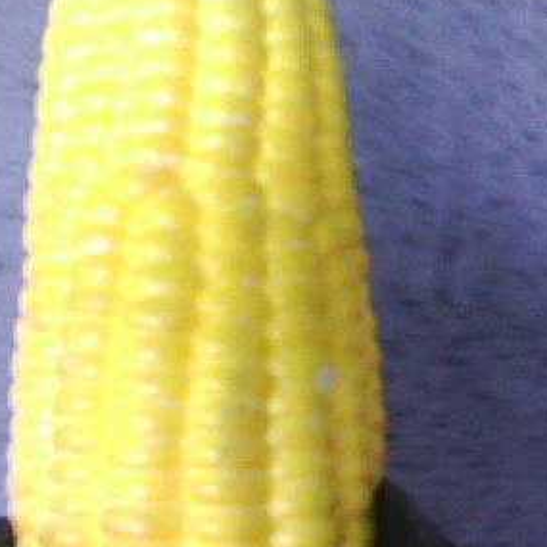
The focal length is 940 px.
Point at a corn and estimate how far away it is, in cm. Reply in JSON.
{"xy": [196, 394], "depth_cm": 9.7}
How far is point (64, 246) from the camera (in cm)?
10.8
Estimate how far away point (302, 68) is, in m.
0.112
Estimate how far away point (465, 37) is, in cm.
20.5
